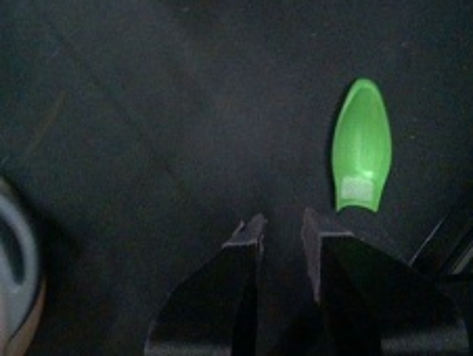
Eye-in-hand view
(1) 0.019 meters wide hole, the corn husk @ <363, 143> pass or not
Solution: nope
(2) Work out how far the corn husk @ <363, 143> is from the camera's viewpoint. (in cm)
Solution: 18.3 centimeters
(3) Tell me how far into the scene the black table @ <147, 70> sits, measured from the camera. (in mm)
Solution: 179 millimeters
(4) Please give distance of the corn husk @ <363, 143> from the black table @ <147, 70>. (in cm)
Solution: 12.2 centimeters
